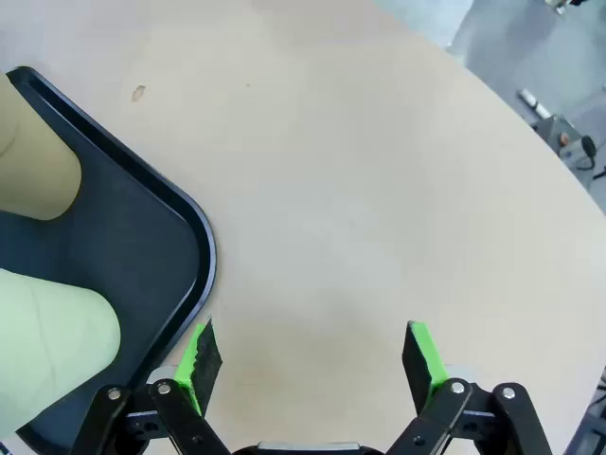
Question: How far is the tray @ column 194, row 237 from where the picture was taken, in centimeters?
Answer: 24.1 cm.

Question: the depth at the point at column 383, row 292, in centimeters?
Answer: 25.7 cm.

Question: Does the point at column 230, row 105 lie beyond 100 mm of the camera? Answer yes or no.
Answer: Yes.

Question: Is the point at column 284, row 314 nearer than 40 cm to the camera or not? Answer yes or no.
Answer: Yes.

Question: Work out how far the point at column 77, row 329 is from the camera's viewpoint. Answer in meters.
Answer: 0.155 m.

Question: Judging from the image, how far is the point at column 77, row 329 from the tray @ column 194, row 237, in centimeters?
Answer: 10.9 cm.

